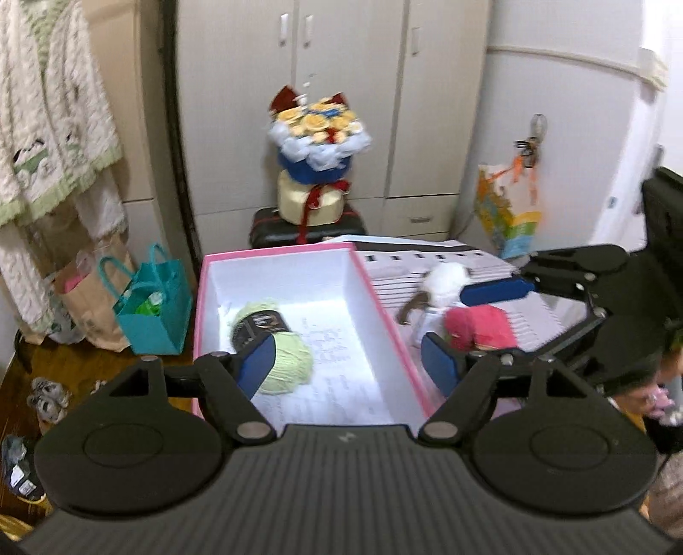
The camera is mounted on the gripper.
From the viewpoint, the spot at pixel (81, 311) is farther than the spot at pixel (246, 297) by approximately 31.0 centimetres.
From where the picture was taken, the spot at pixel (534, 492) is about 3.6 centimetres away.
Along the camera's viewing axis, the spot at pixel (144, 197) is 100.7 centimetres out.
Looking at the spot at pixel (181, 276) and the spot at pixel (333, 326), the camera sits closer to the spot at pixel (333, 326).
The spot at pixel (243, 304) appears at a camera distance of 46.6 centimetres.
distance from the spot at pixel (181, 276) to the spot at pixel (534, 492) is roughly 116.4 centimetres
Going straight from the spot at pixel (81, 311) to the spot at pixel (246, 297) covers 78.5 centimetres.
